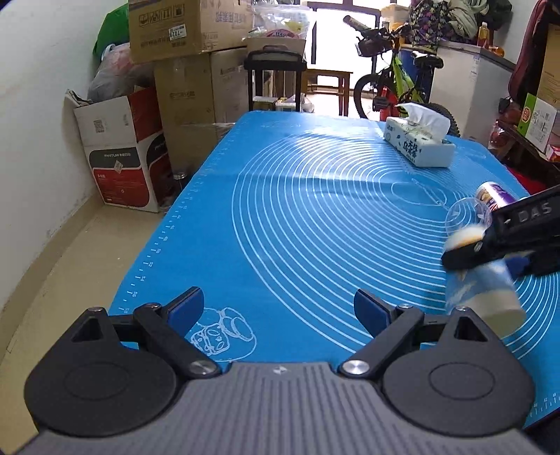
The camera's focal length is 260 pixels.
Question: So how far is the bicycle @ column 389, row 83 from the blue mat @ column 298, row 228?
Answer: 144.9 cm.

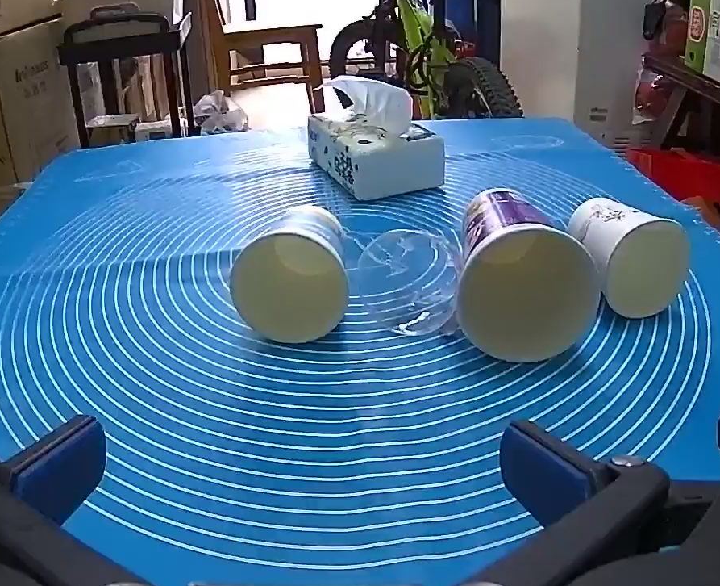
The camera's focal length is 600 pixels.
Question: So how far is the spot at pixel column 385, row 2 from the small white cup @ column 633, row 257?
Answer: 141.7 cm.

